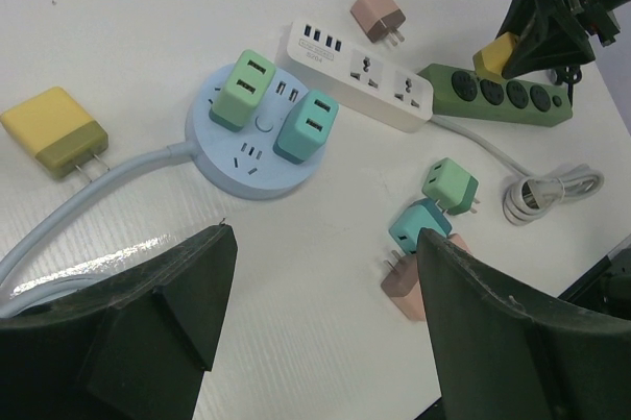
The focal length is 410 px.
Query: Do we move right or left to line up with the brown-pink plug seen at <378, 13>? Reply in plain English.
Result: To center on the brown-pink plug seen at <378, 13>, the arm must translate right.
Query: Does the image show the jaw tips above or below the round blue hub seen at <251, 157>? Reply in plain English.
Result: In the image, the jaw tips are below the round blue hub seen at <251, 157>.
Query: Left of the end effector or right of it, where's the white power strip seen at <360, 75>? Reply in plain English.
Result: Relative to the gripper, the white power strip seen at <360, 75> is on the right.
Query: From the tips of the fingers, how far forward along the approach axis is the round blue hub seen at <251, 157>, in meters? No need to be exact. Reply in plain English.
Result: In the pointing direction, the distance still to close between the jaws and the round blue hub seen at <251, 157> is 0.13 m.
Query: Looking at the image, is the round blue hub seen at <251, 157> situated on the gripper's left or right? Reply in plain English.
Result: The round blue hub seen at <251, 157> is positioned to the gripper's left.
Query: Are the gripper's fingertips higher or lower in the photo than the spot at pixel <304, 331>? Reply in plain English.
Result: The gripper's fingertips are higher in the photo.
